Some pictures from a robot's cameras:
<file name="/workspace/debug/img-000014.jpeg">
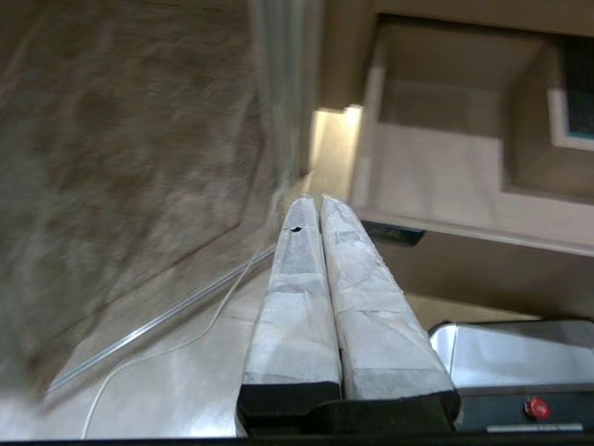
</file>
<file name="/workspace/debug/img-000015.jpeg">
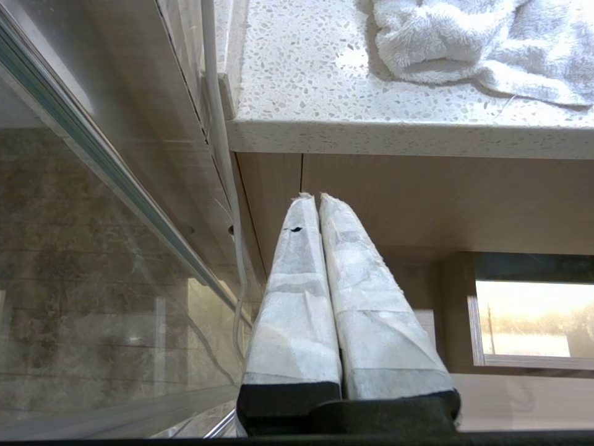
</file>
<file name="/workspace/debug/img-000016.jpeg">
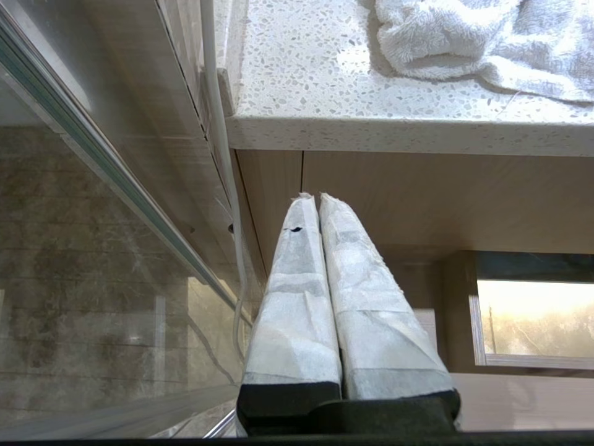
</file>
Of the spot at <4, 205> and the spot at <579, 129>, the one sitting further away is the spot at <4, 205>.
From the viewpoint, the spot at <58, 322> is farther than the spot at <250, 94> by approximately 70.7 cm.
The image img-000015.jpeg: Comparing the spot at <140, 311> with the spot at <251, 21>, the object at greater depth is the spot at <140, 311>.
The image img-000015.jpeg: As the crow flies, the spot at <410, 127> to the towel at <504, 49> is 8.4 cm.
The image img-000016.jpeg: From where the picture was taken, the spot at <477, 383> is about 76.2 cm away.
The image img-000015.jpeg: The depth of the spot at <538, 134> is 27.6 cm.
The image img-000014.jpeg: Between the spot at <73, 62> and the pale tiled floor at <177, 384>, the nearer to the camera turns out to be the pale tiled floor at <177, 384>.
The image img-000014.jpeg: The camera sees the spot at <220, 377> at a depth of 78.4 cm.
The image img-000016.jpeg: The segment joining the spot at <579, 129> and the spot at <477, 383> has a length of 62.9 cm.
